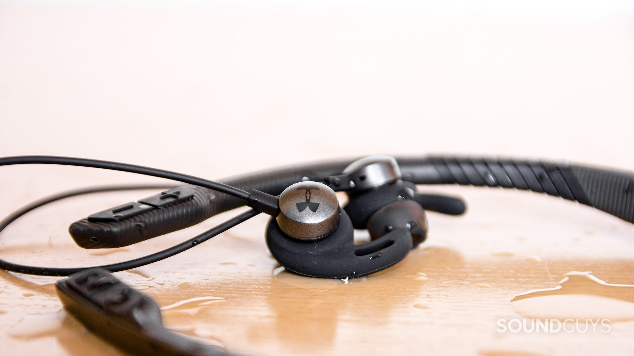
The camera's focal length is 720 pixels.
- the brushed metal cap @ (308, 211) depth (from camera) (m): 0.143
- measured depth of the spot at (524, 280) (m): 0.147
- distance camera to the silicone ear wing @ (337, 252) (m): 0.145
- range to the spot at (324, 217) (m): 0.143
- 3D dist the silicone ear wing @ (337, 252) to the brushed metal cap @ (308, 211) (m): 0.010
